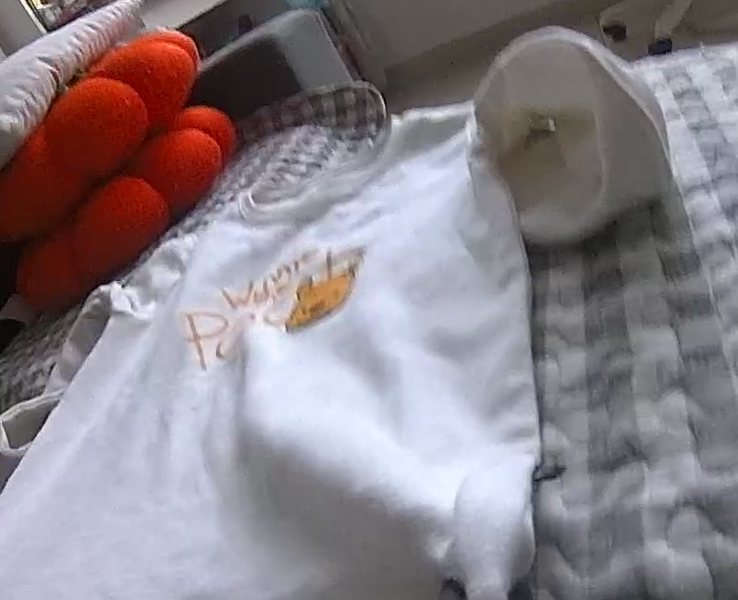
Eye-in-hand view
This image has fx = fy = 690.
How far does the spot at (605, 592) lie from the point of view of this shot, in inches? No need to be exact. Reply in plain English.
The spot at (605, 592) is at a depth of 7 in.

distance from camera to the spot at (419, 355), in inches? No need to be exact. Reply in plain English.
In camera coordinates, the spot at (419, 355) has a depth of 12 in.

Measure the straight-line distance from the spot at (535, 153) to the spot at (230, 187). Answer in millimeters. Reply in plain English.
Going straight from the spot at (535, 153) to the spot at (230, 187) covers 545 mm.

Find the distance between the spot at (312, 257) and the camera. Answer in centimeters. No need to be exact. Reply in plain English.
Relative to the camera, the spot at (312, 257) sits at a depth of 46 cm.

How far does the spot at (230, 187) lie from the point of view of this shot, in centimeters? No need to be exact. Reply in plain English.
Seen from the camera, the spot at (230, 187) lies at a depth of 85 cm.

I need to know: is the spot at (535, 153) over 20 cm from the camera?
yes

